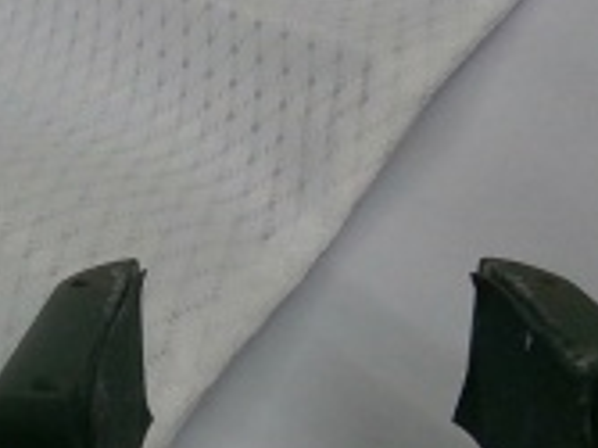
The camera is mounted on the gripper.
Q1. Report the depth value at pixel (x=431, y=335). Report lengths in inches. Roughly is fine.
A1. ~6 in.

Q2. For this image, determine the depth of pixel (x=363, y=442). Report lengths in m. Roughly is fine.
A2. ~0.13 m.

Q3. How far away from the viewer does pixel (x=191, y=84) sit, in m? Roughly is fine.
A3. ~0.18 m.

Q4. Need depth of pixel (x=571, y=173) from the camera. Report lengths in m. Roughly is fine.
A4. ~0.15 m.

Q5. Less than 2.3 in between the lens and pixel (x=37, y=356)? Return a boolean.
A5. False

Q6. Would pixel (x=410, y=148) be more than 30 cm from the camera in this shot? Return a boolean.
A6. False

